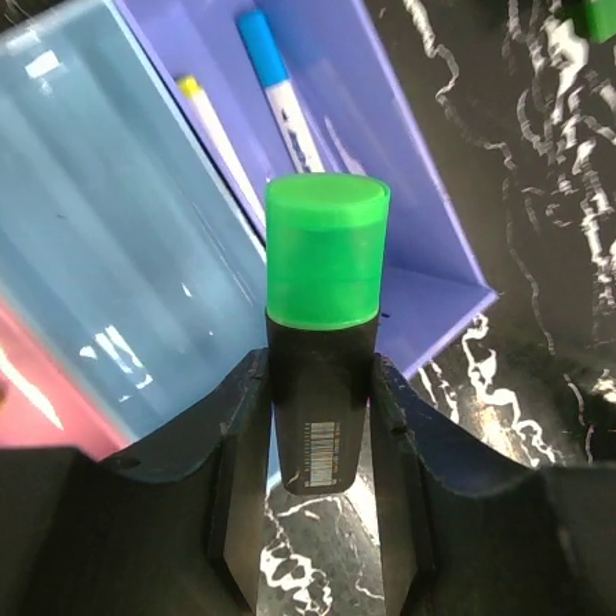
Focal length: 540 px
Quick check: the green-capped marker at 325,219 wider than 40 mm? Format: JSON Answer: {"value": false}
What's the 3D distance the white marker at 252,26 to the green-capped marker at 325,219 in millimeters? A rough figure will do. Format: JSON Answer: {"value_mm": 162}
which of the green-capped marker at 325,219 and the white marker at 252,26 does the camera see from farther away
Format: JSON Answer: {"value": "white marker"}
